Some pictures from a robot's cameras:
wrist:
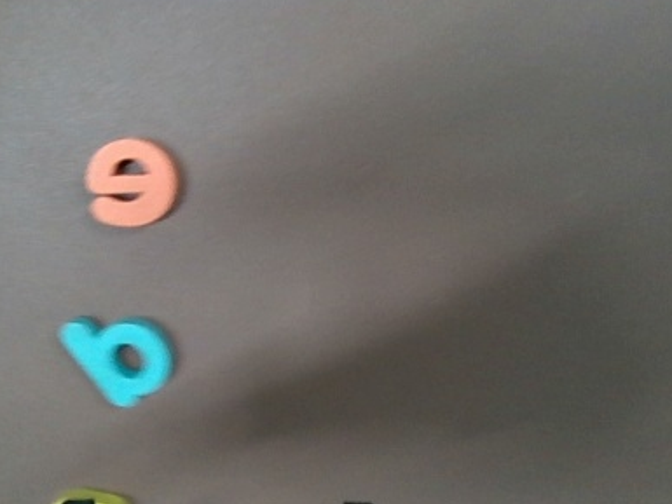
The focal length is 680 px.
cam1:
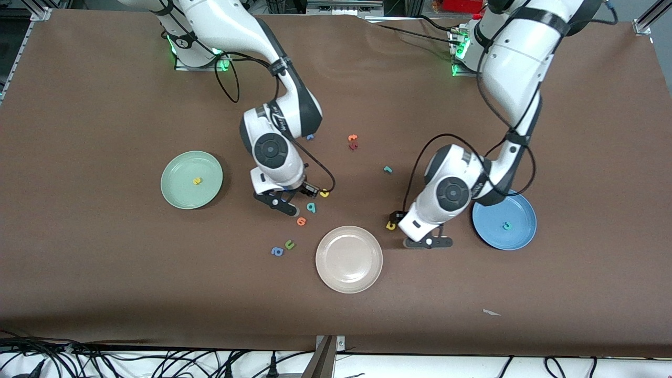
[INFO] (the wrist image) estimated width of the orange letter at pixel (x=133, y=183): 2.8 centimetres
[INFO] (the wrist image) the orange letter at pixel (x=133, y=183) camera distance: 19.7 centimetres
